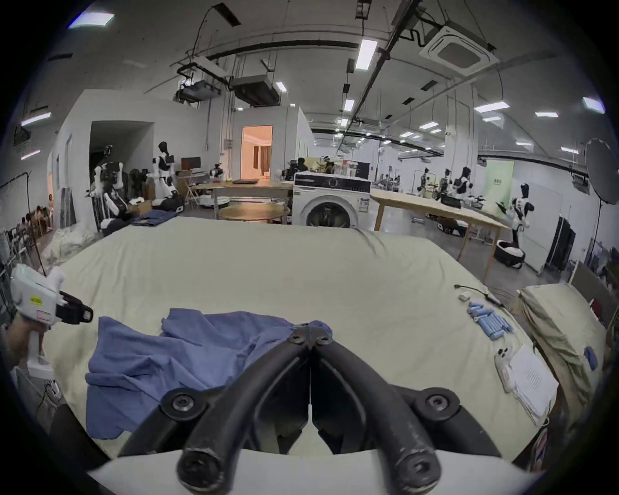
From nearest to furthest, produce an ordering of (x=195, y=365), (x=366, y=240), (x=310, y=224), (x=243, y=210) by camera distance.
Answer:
(x=195, y=365) → (x=366, y=240) → (x=310, y=224) → (x=243, y=210)

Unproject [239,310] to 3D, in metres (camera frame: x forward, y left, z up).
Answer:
(0.393, 0.165, -0.146)

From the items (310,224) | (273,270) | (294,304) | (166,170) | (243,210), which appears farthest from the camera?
(166,170)

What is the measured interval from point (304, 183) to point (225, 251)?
2.835 ft

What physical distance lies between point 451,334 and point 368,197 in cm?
114.7

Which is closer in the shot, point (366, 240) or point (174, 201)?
point (366, 240)

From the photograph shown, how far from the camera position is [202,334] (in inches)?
11.67

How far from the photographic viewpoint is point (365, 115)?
608.7 centimetres

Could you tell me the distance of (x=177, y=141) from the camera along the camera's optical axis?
377.2 centimetres

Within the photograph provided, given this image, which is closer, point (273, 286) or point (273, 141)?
point (273, 286)

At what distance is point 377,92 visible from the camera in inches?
212.90

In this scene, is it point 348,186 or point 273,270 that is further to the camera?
point 348,186

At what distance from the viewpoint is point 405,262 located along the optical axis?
67.0 centimetres

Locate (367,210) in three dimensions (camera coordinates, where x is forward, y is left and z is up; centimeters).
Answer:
(135.7, -44.7, 28.8)

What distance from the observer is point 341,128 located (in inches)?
256.95

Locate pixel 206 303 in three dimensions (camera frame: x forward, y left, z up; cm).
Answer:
(39.5, 25.6, -13.9)

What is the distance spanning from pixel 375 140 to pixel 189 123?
267.12 inches

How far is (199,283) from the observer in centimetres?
46.4

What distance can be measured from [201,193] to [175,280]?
3942 millimetres

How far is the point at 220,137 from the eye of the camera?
4799 millimetres

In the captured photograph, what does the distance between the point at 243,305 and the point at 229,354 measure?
0.155m

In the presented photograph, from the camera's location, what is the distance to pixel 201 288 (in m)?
0.441

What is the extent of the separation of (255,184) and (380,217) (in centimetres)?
110.6
